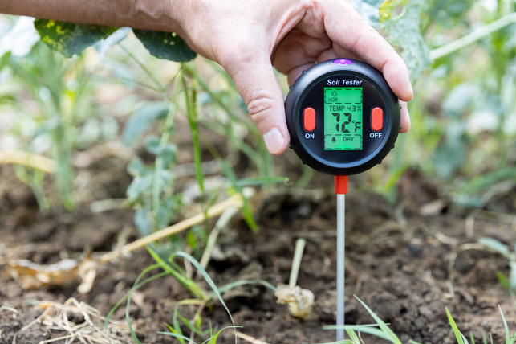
The distance from the camera to the green leaf @ (70, 35) is 0.573 metres.
Between the soil tester and the plant stem @ (479, 34), the greater distance from the camera belongs to the plant stem.
In reality, the soil tester is 0.067 metres wide.
